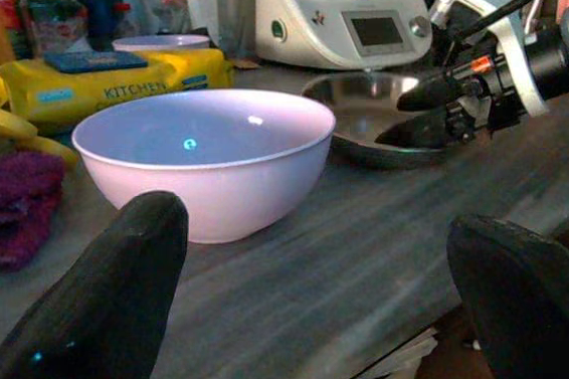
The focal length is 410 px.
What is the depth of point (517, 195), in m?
0.271
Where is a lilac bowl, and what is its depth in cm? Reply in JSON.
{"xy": [205, 156], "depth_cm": 28.2}
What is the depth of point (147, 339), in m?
0.076
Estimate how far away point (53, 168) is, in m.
0.265
